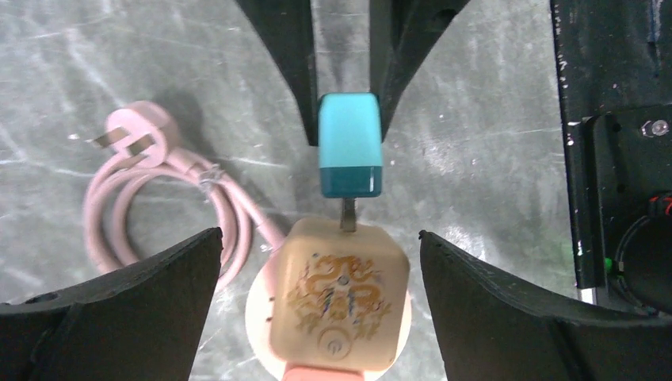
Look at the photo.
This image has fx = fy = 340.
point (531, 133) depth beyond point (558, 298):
15.4 cm
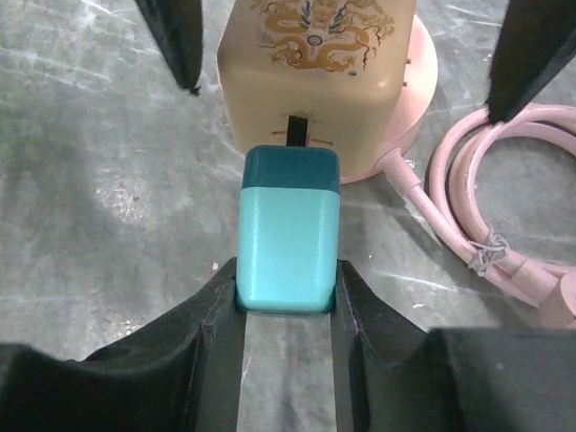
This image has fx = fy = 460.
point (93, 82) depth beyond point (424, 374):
20.0 cm
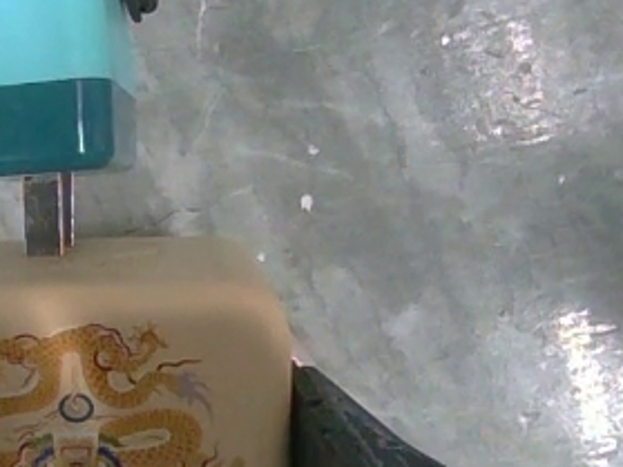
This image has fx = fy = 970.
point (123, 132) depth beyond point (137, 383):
2.4 cm
